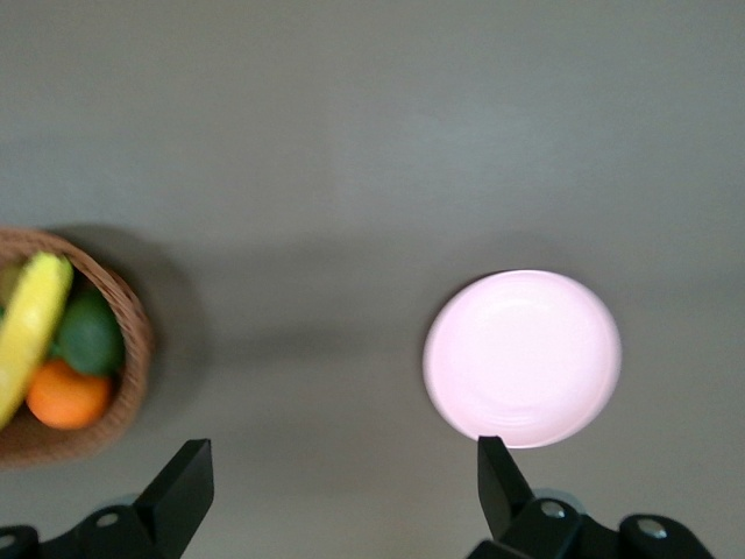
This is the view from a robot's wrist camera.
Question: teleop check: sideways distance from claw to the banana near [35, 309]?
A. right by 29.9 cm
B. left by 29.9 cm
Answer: B.

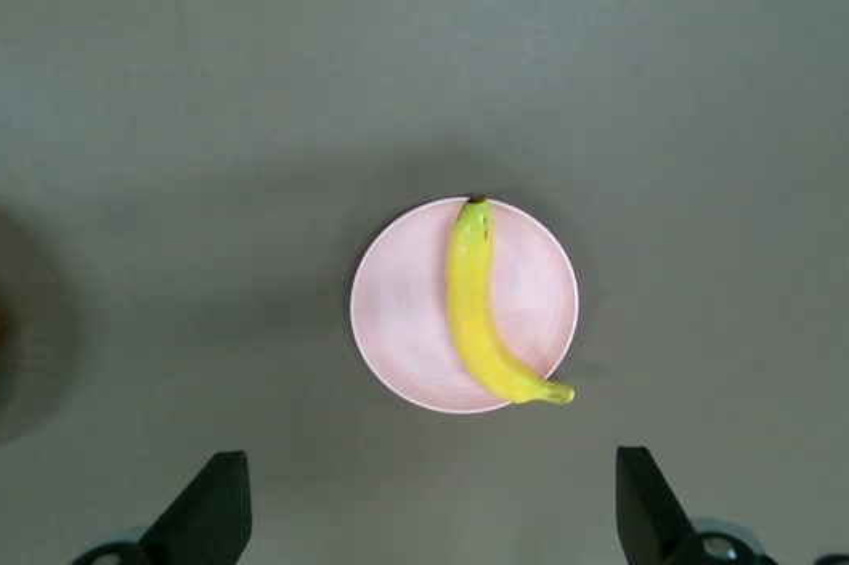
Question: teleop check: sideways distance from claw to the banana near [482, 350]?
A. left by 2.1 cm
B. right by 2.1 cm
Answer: B.

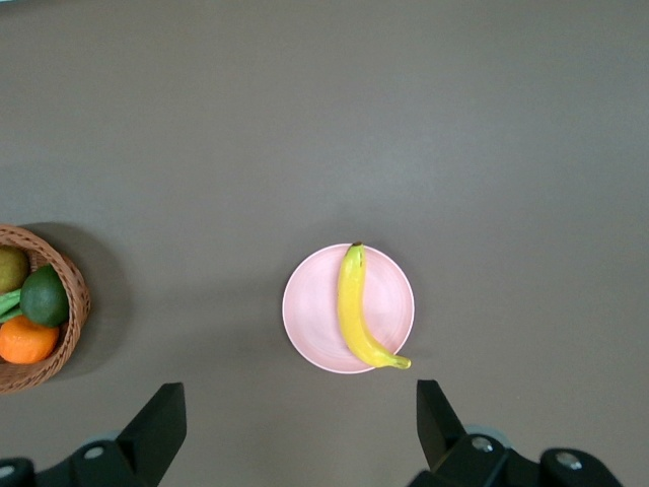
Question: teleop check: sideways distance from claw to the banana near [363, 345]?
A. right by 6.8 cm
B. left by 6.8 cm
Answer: A.

